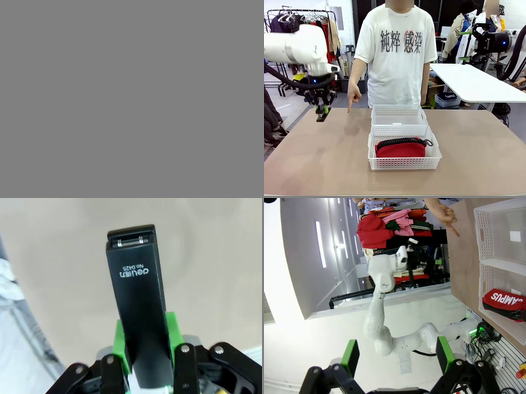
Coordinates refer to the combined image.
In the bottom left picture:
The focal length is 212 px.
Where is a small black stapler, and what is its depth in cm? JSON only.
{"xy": [136, 294], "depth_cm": 11.6}
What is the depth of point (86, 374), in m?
0.095
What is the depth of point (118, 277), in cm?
11.3
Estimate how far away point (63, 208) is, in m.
0.261
